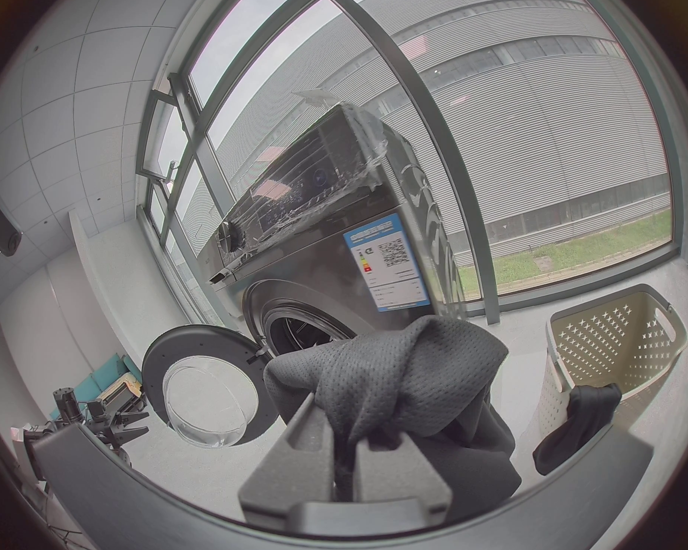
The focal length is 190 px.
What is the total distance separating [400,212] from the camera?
7.19 inches

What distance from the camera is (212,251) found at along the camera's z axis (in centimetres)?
40.9

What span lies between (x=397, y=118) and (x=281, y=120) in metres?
0.705

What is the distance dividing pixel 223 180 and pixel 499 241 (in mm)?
1926

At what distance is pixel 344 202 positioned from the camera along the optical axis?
19.7 centimetres

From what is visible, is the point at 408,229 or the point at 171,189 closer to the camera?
the point at 408,229

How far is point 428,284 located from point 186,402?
0.710 meters

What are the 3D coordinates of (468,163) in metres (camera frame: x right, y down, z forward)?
(0.534, -0.473, 0.670)

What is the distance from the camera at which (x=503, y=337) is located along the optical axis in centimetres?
69.7

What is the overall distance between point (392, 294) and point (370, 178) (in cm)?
13.1

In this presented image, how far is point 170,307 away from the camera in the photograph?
9.297 feet

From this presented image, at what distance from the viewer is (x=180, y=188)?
5.678ft

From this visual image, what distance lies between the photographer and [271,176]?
0.232 m

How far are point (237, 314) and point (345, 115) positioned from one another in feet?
1.792

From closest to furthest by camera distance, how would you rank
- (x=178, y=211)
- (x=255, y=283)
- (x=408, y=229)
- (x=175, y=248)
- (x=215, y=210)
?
1. (x=408, y=229)
2. (x=255, y=283)
3. (x=215, y=210)
4. (x=178, y=211)
5. (x=175, y=248)

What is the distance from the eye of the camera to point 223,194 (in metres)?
1.339

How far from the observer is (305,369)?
8.6 centimetres

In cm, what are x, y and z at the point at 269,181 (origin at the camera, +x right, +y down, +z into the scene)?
(-9.9, -12.7, 23.6)

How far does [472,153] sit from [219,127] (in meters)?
1.755

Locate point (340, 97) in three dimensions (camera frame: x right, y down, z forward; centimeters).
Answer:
(-1.2, -86.9, 73.8)

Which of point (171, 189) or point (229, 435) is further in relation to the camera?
point (171, 189)

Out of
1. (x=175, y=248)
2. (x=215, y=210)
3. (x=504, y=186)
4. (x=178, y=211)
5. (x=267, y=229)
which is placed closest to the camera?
(x=267, y=229)

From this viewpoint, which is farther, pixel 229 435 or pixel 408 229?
pixel 229 435
